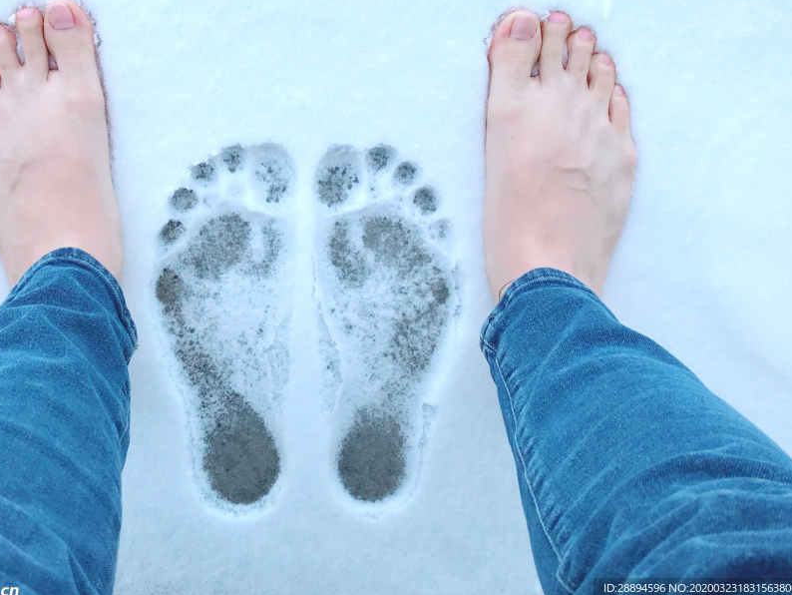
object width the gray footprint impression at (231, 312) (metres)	0.08
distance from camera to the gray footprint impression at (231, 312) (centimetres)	57
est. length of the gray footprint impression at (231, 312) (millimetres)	233
